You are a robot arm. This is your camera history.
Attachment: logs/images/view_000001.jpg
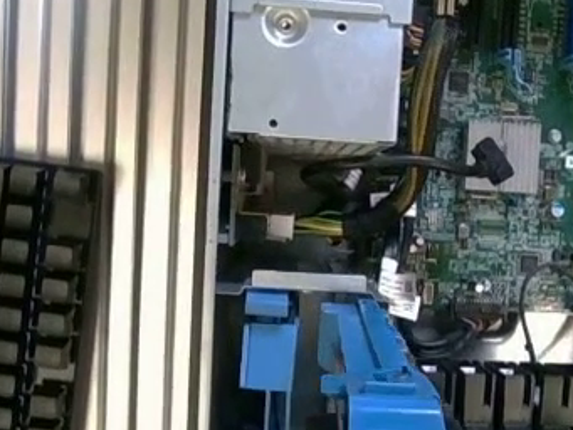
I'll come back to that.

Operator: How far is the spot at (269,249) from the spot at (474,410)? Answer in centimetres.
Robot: I get 13.2 centimetres.
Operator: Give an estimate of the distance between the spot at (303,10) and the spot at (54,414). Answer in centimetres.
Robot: Somewhere around 26.9 centimetres.
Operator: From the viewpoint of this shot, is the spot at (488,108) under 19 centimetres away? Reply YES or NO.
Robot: NO
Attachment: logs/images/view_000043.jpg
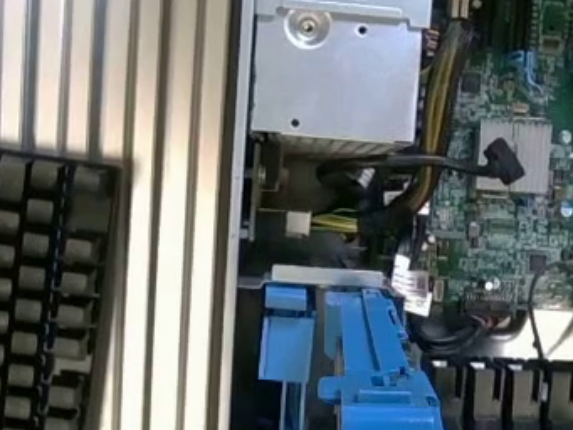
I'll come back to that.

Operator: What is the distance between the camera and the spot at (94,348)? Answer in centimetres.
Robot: Roughly 40.6 centimetres from the viewpoint.
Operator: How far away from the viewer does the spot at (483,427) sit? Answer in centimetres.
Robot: It's roughly 32.8 centimetres from the lens.
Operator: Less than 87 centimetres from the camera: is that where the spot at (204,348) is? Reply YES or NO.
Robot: YES
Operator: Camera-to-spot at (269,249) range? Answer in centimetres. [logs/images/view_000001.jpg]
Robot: Its depth is about 31.0 centimetres.
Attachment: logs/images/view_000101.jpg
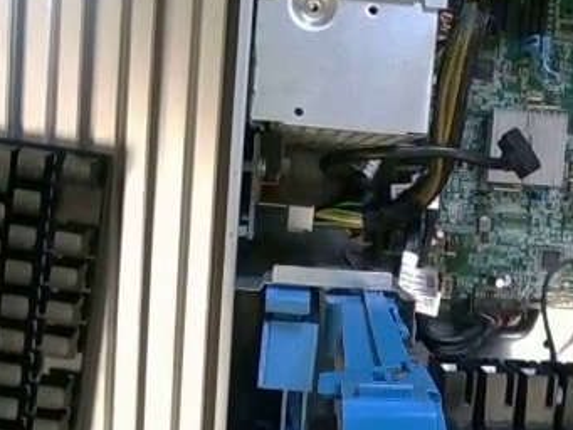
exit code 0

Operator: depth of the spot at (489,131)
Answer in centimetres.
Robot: Roughly 37.0 centimetres.
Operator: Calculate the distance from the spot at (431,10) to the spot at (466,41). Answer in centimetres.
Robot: Roughly 7.2 centimetres in a straight line.
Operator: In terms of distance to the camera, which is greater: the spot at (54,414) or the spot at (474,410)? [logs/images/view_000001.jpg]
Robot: Farther: the spot at (54,414)
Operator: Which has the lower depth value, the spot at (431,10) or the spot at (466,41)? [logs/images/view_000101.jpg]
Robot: It's the spot at (431,10).
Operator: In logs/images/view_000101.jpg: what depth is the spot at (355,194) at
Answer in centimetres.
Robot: The spot at (355,194) sits about 37.4 centimetres away.
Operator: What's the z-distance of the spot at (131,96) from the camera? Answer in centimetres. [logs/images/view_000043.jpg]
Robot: Approximately 42.1 centimetres.
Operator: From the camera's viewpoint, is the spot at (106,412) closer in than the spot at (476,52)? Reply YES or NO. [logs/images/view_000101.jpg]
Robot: NO
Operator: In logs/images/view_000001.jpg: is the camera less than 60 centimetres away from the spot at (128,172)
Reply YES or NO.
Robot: YES
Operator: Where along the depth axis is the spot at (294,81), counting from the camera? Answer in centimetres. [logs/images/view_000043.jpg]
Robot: The depth is 25.2 centimetres.
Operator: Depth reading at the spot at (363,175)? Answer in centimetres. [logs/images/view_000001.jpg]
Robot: The camera is 39.8 centimetres from the spot at (363,175).
